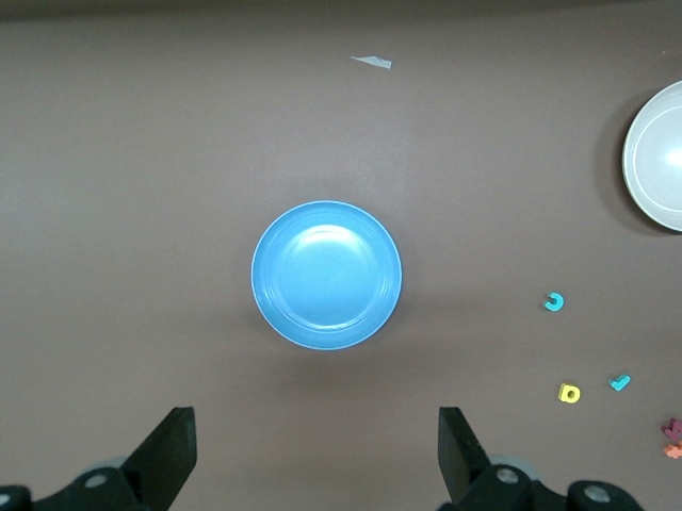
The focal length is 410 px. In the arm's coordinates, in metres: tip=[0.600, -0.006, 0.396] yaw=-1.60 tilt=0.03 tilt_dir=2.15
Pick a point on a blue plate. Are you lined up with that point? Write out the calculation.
Blue plate: at (325, 274)
Where the gripper would land: (344, 275)
Gap right in the image ≈ -0.025 m
Gap up in the image ≈ 0.002 m
Image right, in the arm's axes = (cos(yaw), sin(yaw)) = (cos(-1.60), sin(-1.60)) = (-0.029, -1.000)
Image up, in the arm's axes = (-sin(yaw), cos(yaw)) = (1.000, -0.029)
Move = gap right × image right + gap up × image up = -0.025 × (-0.029, -1.000) + 0.002 × (1.000, -0.029) = (0.003, 0.025) m
Goal = tip + move = (0.600, -0.006) + (0.003, 0.025) = (0.603, 0.019) m
Length of the move = √(0.003² + 0.025²) = 0.025 m
Lined up (within 0.02 m)? 0.025 ≥ 0.02, so no
